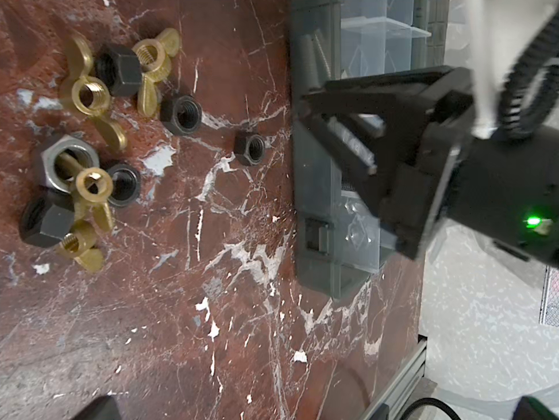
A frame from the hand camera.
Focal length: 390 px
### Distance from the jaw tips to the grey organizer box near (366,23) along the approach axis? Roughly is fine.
Along the gripper's pointing direction, the grey organizer box near (366,23) lies ahead of the fingertips by 30 centimeters.

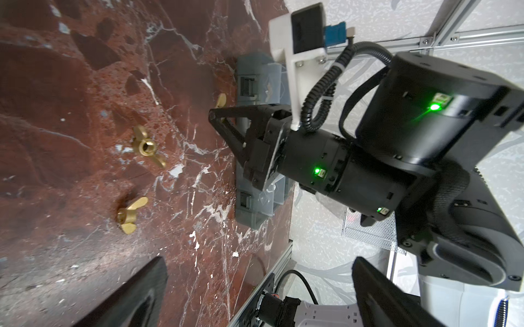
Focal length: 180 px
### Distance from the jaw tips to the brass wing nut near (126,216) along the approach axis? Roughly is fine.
Along the gripper's pointing direction, the brass wing nut near (126,216) lies ahead of the fingertips by 7 centimeters.

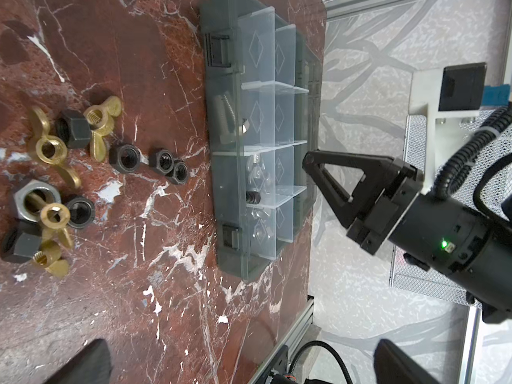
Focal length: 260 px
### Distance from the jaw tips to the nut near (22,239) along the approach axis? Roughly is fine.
Along the gripper's pointing direction, the nut near (22,239) lies ahead of the fingertips by 6 centimeters.

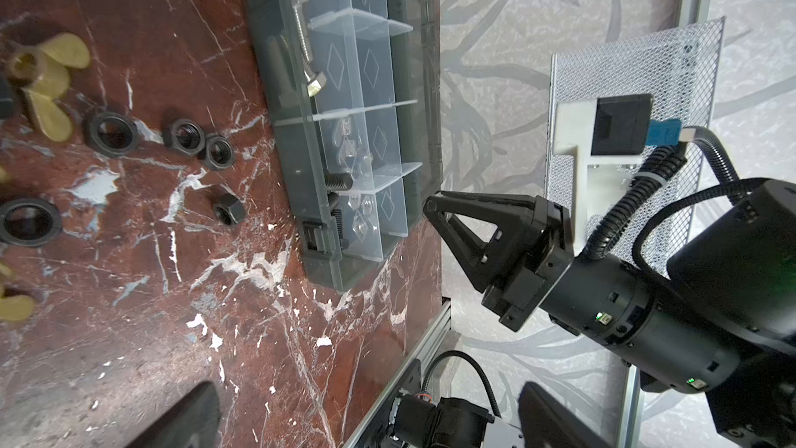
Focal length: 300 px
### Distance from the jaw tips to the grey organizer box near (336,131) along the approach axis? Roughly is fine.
Along the gripper's pointing direction, the grey organizer box near (336,131) lies ahead of the fingertips by 24 centimeters.

